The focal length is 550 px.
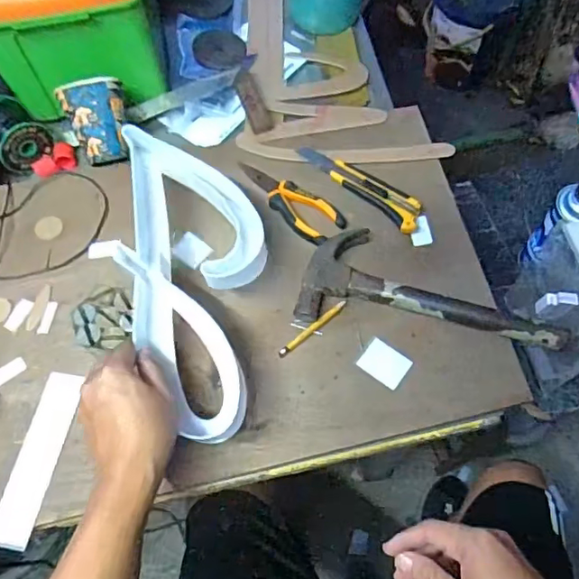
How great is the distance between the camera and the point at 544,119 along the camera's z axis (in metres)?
1.50

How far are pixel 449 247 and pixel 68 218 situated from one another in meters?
0.46

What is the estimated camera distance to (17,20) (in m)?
0.63

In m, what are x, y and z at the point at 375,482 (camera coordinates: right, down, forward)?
(0.199, 0.447, 1.230)

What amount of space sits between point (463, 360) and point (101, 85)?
540 mm

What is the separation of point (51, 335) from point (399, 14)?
1487 mm

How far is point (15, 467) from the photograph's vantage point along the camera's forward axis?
1.882 ft

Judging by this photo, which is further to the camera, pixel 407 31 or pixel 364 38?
pixel 407 31

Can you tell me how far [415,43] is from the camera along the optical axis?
5.425 feet

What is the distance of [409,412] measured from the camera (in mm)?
577

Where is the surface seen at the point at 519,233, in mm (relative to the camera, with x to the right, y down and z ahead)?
(365, -89, 844)

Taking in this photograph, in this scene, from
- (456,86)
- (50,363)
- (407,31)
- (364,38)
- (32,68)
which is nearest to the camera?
(50,363)

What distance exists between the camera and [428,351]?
23.17 inches

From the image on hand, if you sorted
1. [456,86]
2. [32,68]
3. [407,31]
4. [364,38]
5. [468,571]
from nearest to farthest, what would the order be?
[468,571], [32,68], [364,38], [456,86], [407,31]

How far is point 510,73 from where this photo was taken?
1.48 m

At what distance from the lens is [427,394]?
0.58 metres

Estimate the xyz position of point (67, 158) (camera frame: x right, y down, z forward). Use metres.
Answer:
(-0.285, -0.168, 0.737)

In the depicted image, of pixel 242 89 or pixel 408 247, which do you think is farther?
pixel 242 89

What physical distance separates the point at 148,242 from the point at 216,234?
0.411ft

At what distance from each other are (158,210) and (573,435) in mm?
1128

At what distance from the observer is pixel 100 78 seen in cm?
69.3

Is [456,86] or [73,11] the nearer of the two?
[73,11]

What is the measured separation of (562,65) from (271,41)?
1.01 metres
